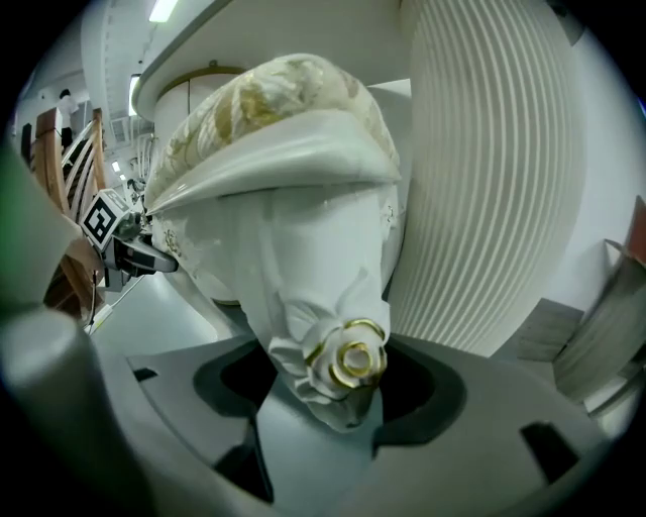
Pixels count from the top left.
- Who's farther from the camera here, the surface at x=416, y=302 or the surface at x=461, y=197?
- The surface at x=416, y=302.
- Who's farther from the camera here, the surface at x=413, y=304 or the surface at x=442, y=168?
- The surface at x=413, y=304.
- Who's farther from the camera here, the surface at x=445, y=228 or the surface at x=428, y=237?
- The surface at x=428, y=237.
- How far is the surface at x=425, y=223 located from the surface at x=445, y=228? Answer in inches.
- 1.4 in.
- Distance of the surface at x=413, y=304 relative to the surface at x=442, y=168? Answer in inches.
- 8.3 in.
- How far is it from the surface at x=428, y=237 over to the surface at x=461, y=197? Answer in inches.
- 2.8 in.
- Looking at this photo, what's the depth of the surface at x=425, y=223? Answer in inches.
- 7.5 in.
